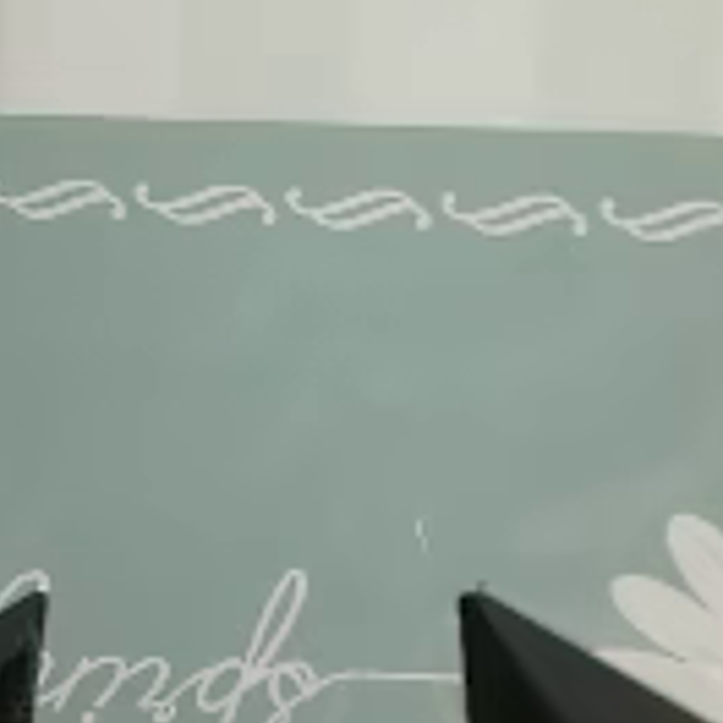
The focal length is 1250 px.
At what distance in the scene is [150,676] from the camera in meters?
0.318

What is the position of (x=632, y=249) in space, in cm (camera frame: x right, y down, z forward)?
(6.2, -2.6, 29.5)

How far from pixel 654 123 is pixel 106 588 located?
17.2 cm

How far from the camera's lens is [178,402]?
30.2 cm

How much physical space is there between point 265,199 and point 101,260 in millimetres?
42

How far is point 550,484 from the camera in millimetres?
307

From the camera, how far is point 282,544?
31.0cm

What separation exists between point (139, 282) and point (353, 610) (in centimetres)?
9.8

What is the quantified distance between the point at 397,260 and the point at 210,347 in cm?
4.9

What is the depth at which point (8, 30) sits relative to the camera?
28.3 centimetres

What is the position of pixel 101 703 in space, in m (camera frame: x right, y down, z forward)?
(-0.067, 0.089, 0.320)

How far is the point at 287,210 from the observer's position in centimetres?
29.2

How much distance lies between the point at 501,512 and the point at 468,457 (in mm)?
16

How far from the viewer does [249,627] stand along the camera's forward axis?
0.315 metres

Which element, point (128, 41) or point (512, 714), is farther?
point (128, 41)

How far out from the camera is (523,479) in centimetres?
30.7

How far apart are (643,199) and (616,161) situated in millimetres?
11

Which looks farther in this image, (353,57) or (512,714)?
(353,57)

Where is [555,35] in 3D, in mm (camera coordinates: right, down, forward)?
(43, -72, 285)

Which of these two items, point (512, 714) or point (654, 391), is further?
point (654, 391)

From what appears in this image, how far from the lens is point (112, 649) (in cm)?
31.6
